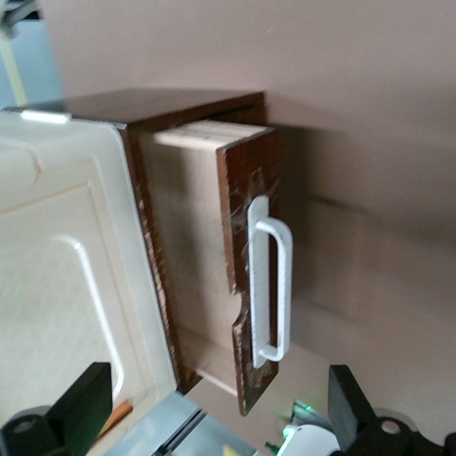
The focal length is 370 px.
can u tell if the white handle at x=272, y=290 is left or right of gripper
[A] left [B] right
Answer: [B] right
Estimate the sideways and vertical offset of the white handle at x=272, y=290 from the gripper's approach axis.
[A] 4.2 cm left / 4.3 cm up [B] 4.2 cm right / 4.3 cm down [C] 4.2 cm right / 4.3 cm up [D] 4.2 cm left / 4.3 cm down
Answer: [B] 4.2 cm right / 4.3 cm down
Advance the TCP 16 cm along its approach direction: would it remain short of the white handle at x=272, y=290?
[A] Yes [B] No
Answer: [A] Yes
